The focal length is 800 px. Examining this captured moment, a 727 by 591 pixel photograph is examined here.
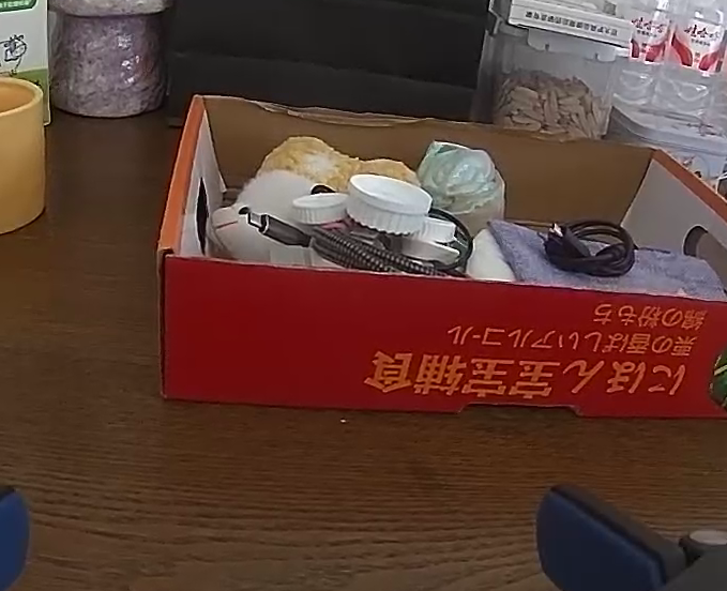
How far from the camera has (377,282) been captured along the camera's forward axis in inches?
12.28

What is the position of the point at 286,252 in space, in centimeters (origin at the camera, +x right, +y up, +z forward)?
(-3.6, 2.1, 37.8)

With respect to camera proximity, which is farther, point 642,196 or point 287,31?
point 287,31

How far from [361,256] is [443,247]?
0.162ft

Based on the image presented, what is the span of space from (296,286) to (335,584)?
11.4cm

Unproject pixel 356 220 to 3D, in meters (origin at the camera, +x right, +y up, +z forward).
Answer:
(-0.003, 0.036, 0.382)

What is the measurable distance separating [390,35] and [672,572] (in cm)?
58.9

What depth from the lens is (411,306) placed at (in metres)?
0.320

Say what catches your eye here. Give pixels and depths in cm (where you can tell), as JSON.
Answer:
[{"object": "red cardboard box", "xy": [483, 351], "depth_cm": 33.8}, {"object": "coiled black cable", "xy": [590, 249]}, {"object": "ribbed lid", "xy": [389, 201], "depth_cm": 37.1}]

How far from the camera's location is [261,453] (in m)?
0.315

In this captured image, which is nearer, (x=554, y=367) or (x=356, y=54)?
(x=554, y=367)

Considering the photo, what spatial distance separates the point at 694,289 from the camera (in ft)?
1.379

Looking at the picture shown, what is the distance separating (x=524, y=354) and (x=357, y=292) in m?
0.082

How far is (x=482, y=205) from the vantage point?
0.484 meters

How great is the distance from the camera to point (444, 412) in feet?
1.168

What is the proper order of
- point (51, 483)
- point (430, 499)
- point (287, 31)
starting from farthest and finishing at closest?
point (287, 31) → point (430, 499) → point (51, 483)

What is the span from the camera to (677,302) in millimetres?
337

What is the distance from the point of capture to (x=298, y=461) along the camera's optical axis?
0.315 metres
